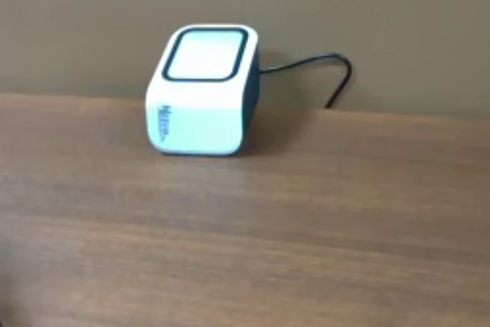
Would the white scanner at (204, 89) make it through a 5.1 centimetres-wide passage? Reply YES or NO. NO.
Looking at this photo, what's the depth of the white scanner at (204, 89)? Answer in a sentence. It's about 55.3 centimetres away.
